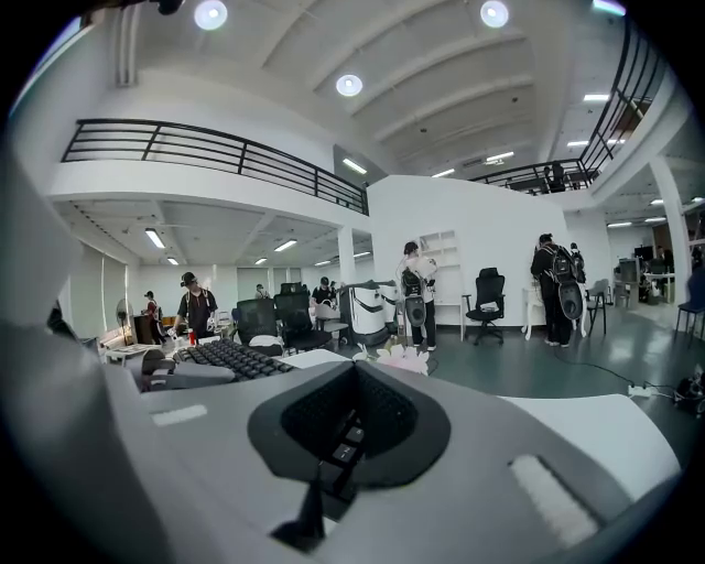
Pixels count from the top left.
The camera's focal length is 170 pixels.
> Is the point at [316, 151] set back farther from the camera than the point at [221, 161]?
Yep.
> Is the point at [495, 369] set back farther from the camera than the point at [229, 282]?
Nope.
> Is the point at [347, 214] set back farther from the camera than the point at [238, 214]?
Yep.
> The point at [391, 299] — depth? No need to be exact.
I'd say 10 feet.
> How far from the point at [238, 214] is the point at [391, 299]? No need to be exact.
roughly 10 feet
